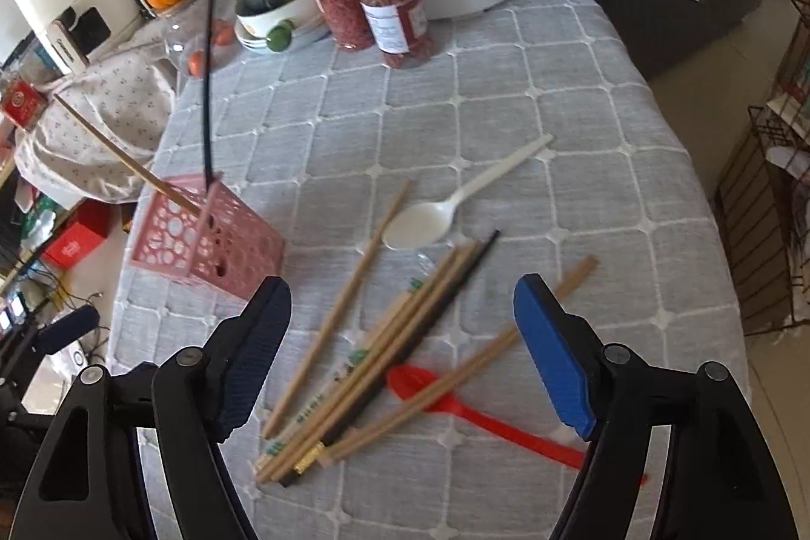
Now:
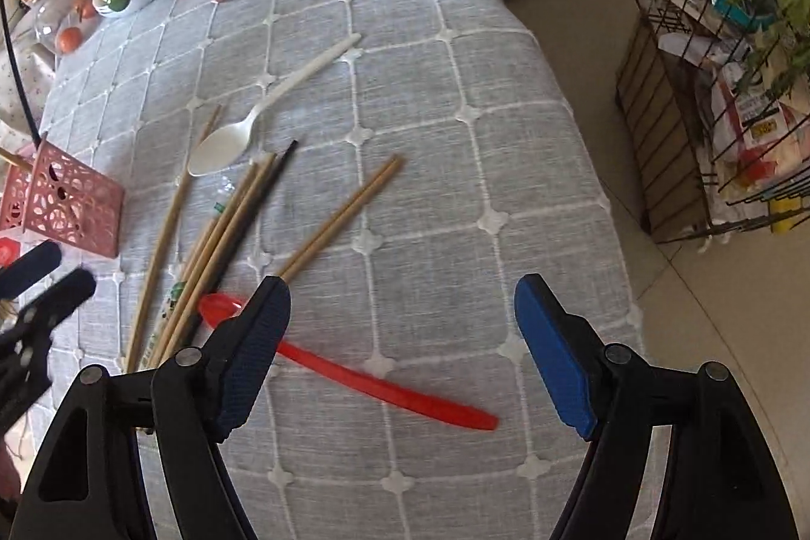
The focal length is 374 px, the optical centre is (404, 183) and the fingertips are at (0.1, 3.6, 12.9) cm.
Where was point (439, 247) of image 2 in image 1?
[621, 338]
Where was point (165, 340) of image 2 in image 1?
[333, 403]
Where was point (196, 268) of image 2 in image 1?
[384, 339]
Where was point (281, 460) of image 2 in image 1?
[448, 518]
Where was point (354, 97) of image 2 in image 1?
[552, 198]
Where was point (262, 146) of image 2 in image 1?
[460, 230]
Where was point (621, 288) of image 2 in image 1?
[743, 372]
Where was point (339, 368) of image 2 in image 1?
[525, 435]
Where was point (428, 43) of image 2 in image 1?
[612, 155]
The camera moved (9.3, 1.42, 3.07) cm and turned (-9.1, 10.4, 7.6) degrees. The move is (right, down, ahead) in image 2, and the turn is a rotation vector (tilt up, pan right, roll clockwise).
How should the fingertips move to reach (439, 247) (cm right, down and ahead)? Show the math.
Same point in image 1: (621, 338)
Lens distortion: too large to triangulate
Depth by eye: about 20.2 cm
Right of the camera = (x - centre x) * depth / focal length = (439 - 404) * 20.2 / 374 = 1.9 cm
Down from the camera = (y - centre y) * depth / focal length = (247 - 183) * 20.2 / 374 = 3.5 cm
From the fingertips = (right, down, depth) - fingertips = (1.9, 3.5, 20.2) - (0.1, 3.6, 12.9) = (1.8, -0.1, 7.3) cm
Would the fingertips close on that exact spot? no
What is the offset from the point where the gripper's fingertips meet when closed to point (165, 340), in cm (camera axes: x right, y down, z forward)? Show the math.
Same point in image 1: (333, 403)
Lens distortion: too large to triangulate
Depth by eye: about 20.1 cm
Right of the camera: about -16.4 cm
Down from the camera: about 10.7 cm
From the fingertips = (right, down, depth) - fingertips = (-16.4, 10.7, 20.1) - (0.1, 3.6, 12.9) = (-16.5, 7.1, 7.2) cm
Would the fingertips close on that exact spot? no
